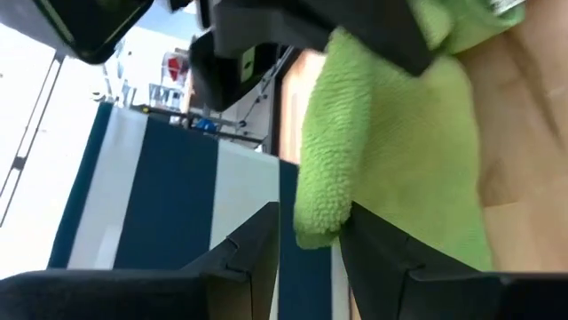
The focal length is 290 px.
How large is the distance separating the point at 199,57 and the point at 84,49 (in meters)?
0.06

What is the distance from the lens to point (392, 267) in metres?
0.07

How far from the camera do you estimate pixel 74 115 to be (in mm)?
3078

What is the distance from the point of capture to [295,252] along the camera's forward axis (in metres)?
0.28

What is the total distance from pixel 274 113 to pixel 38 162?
129.57 inches

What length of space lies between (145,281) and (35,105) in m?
3.92

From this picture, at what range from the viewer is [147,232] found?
0.720 ft

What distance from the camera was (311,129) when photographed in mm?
100

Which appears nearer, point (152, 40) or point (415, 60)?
point (415, 60)

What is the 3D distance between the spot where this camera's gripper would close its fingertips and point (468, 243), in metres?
0.12

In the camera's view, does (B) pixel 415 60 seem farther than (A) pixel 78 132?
No

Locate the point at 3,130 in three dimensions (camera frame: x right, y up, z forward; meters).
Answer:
(-2.758, 0.319, 2.772)

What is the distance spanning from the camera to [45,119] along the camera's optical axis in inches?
116.18

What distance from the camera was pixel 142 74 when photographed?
3572 millimetres

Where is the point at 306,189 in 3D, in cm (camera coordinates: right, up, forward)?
(0.7, -0.9, 9.8)

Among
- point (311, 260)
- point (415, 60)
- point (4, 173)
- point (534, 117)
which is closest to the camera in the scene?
point (415, 60)

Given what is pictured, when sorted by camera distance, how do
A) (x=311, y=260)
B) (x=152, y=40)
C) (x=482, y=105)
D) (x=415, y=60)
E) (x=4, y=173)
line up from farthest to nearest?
(x=152, y=40)
(x=4, y=173)
(x=311, y=260)
(x=482, y=105)
(x=415, y=60)

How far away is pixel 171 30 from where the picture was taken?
3.77 meters

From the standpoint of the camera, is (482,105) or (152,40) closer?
(482,105)

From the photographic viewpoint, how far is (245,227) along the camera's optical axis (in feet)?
0.26

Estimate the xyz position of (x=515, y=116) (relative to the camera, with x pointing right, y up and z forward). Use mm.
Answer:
(145, 30, 180)

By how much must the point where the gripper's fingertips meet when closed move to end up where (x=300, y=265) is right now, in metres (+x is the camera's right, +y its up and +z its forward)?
(0.004, -0.082, 0.174)

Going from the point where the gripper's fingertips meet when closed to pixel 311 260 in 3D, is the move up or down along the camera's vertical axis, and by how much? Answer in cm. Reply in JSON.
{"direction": "down", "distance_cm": 8.0}

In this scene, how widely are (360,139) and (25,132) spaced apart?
12.518 feet

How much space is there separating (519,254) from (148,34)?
4355 millimetres

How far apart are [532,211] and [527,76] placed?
84 millimetres

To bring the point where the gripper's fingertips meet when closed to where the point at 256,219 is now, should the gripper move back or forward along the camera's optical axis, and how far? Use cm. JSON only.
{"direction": "back", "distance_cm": 2.5}
